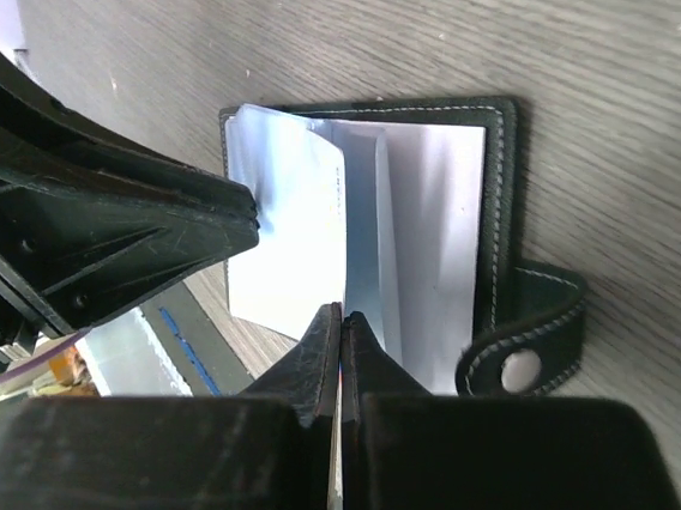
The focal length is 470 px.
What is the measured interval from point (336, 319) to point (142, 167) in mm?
105

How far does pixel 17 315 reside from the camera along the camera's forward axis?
16.9cm

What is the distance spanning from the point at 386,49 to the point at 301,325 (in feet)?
0.379

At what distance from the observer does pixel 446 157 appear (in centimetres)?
12.8

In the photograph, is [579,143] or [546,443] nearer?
[546,443]

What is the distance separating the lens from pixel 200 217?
7.00 inches

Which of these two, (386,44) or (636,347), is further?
(386,44)

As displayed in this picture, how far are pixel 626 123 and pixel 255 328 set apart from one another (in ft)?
0.693

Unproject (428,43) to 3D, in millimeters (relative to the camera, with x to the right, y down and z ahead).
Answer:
(24, -57, 127)

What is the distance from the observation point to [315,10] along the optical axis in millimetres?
159

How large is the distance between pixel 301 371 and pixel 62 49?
0.474 m

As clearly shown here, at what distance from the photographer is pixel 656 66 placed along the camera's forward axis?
88 millimetres

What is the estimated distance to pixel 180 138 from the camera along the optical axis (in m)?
0.277

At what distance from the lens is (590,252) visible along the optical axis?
4.21 inches

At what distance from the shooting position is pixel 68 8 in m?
0.386

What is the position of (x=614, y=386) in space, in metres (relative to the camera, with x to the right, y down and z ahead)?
(0.066, 0.032, 0.110)

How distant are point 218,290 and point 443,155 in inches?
7.81

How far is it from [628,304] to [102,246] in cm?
16.7

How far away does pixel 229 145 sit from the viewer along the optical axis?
0.727ft

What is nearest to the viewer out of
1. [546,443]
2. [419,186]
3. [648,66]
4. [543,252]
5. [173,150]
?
[546,443]

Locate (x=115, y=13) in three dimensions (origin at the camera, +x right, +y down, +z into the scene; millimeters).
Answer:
(-145, -156, 305)

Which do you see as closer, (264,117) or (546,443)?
(546,443)

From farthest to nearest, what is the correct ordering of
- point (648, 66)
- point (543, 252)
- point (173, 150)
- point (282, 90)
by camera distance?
1. point (173, 150)
2. point (282, 90)
3. point (543, 252)
4. point (648, 66)
